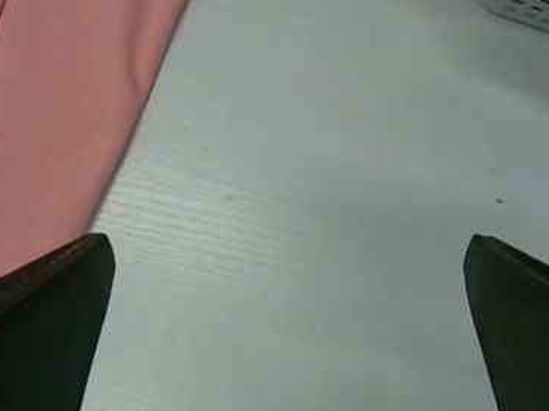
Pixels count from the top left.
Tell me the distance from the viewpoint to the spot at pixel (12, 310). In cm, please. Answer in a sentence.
In this image, the depth of the spot at pixel (12, 310) is roughly 9.9 cm.

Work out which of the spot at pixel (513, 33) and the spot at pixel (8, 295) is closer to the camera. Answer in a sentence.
Between the spot at pixel (513, 33) and the spot at pixel (8, 295), the one closer to the camera is the spot at pixel (8, 295).

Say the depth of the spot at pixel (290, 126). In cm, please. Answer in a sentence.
Measured from the camera, the spot at pixel (290, 126) is 30.9 cm away.

